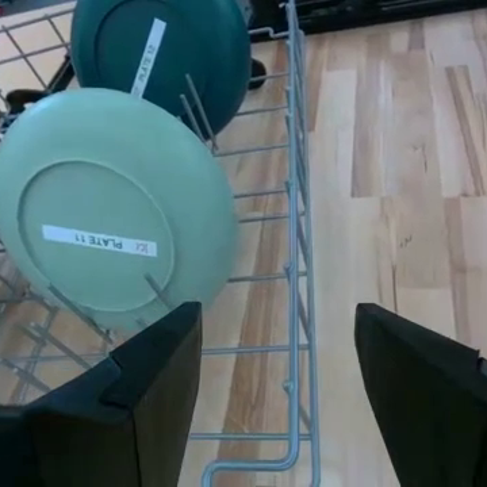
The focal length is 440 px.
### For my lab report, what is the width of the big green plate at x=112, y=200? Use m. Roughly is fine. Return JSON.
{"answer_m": 0.19}

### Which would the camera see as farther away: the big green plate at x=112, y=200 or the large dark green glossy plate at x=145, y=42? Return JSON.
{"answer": "large dark green glossy plate"}

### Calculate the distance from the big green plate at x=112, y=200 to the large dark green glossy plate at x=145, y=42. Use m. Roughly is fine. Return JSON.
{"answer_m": 0.22}

